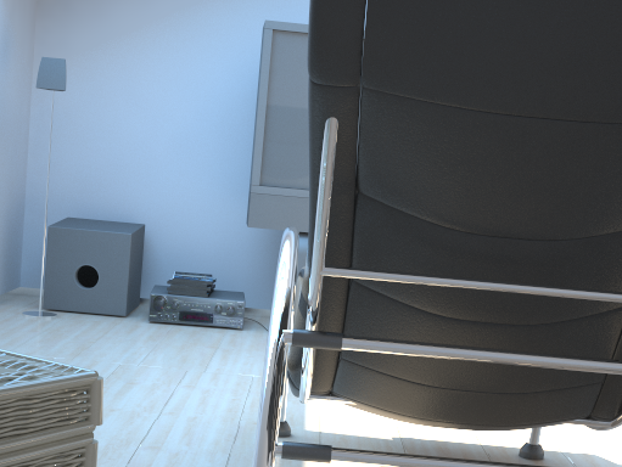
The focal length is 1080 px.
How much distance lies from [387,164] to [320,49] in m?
0.25

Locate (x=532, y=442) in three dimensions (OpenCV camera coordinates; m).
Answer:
(0.66, 0.62, 3.17)

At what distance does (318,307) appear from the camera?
1.87 meters

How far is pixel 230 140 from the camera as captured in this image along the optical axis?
5582mm

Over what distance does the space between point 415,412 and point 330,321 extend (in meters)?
0.29

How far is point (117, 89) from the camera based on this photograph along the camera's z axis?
5.57 metres

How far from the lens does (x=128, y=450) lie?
113 inches

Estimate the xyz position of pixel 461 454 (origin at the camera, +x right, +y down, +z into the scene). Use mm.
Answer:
(447, 654, 3164)

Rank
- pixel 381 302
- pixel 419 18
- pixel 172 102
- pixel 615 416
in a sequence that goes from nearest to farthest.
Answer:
pixel 419 18
pixel 381 302
pixel 615 416
pixel 172 102

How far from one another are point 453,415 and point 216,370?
207cm

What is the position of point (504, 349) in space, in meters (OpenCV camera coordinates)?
(0.34, 0.20, 1.89)

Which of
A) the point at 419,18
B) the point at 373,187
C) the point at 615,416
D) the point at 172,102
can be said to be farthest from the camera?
the point at 172,102

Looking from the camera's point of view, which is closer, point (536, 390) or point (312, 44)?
point (312, 44)

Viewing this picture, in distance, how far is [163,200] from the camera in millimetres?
5602

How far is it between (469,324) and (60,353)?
2.56 metres

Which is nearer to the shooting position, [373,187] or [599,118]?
[599,118]

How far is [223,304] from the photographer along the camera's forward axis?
16.7ft

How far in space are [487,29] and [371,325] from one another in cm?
65

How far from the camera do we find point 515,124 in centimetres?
165

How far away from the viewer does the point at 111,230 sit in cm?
519

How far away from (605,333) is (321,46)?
801mm

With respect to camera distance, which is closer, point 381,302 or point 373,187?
point 373,187

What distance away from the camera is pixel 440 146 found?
170 cm
